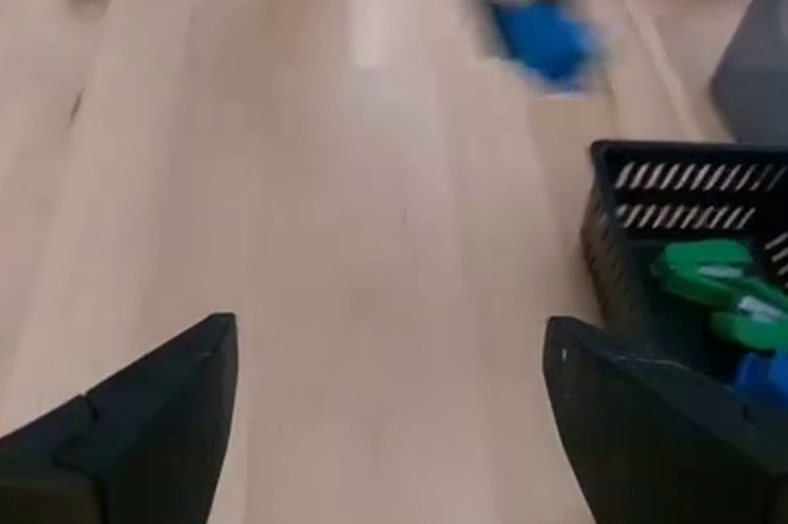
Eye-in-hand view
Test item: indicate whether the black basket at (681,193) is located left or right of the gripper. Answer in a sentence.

With respect to the fingers, the black basket at (681,193) is located on the right.

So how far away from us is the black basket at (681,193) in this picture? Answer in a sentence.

The black basket at (681,193) appears at a camera distance of 0.285 m.

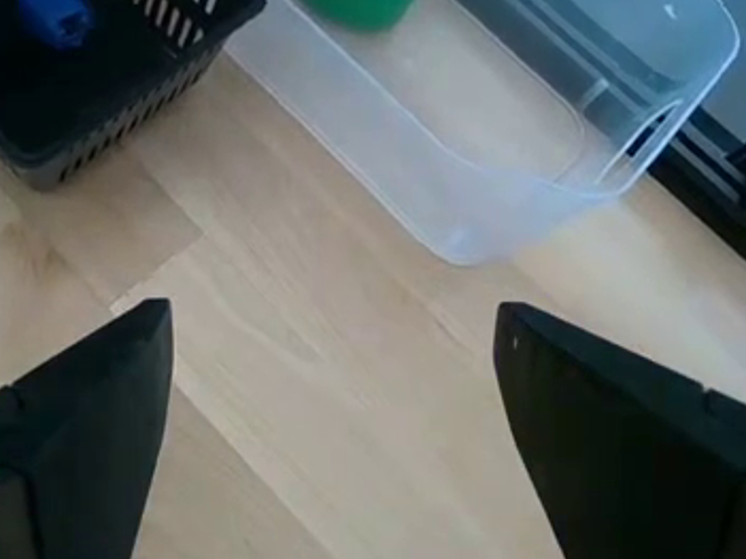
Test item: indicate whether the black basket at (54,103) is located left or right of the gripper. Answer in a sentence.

With respect to the fingers, the black basket at (54,103) is located on the left.

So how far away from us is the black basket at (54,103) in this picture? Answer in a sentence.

The black basket at (54,103) appears at a camera distance of 0.276 m.

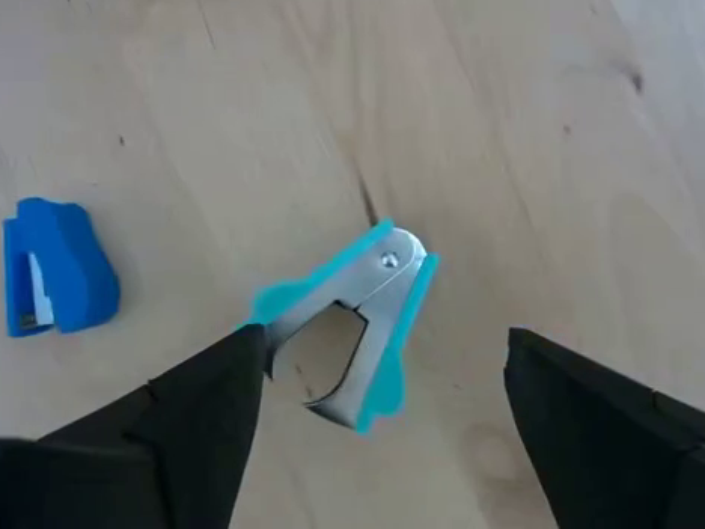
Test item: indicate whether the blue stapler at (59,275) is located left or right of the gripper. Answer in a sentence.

With respect to the fingers, the blue stapler at (59,275) is located on the left.

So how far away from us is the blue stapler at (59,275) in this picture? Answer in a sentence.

The blue stapler at (59,275) appears at a camera distance of 0.136 m.

